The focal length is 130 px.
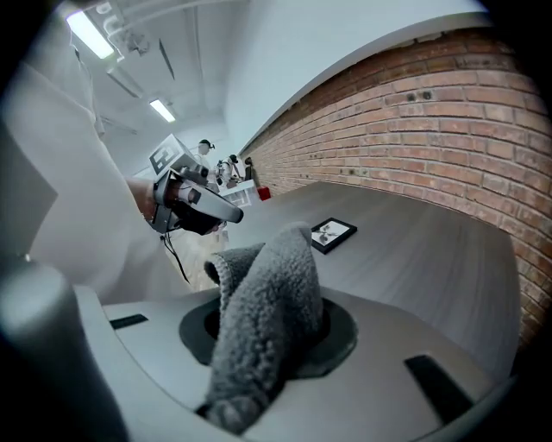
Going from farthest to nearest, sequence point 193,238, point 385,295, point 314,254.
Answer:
point 193,238 > point 314,254 > point 385,295

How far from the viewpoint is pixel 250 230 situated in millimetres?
595

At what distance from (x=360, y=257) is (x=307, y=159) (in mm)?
1034

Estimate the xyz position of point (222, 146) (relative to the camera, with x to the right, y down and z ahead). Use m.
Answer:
(-1.656, -2.259, 3.591)

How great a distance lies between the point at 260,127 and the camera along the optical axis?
140.5 centimetres

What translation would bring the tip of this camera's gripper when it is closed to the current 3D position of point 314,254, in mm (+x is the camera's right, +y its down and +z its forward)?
(117, 47, 247)

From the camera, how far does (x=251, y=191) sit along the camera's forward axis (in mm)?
1812

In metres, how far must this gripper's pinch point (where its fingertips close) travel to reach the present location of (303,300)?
0.047

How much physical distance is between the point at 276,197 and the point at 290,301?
918 mm

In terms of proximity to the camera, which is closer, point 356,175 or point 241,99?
point 356,175

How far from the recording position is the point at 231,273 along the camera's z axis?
2.96 inches

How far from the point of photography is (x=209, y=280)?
53.37 inches

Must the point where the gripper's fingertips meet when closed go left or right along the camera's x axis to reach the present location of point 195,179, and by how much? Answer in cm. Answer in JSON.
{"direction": "left", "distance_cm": 13.7}

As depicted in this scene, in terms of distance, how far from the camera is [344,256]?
311 mm

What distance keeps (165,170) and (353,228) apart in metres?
0.490

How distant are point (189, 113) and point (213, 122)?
0.791 meters

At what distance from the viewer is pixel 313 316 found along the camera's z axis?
6.4 centimetres

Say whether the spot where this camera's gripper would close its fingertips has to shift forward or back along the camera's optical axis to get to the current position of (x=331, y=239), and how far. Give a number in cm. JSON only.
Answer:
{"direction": "forward", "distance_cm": 26.7}

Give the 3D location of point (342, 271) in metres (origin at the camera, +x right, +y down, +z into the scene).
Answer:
(0.159, 0.124, 0.275)

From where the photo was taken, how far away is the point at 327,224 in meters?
0.457

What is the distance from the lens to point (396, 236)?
304mm

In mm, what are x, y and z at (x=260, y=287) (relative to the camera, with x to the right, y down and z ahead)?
(-8, 36, 64)

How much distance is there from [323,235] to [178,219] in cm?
39.1

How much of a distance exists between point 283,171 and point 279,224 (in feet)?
4.110

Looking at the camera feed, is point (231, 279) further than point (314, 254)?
No

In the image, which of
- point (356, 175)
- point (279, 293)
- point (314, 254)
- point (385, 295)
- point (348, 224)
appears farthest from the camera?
point (356, 175)

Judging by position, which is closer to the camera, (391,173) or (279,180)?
(391,173)
